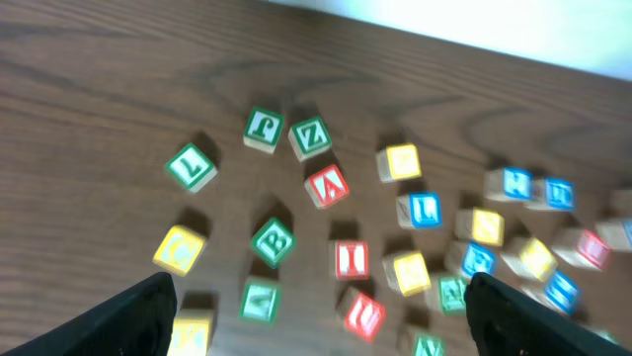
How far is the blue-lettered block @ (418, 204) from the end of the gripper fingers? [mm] 232
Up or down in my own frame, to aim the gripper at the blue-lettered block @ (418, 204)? down
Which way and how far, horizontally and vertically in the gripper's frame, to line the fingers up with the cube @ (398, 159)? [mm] right 77 / down 48
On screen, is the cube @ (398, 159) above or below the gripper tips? above
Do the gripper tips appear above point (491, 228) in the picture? no
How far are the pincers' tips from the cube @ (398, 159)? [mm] 233
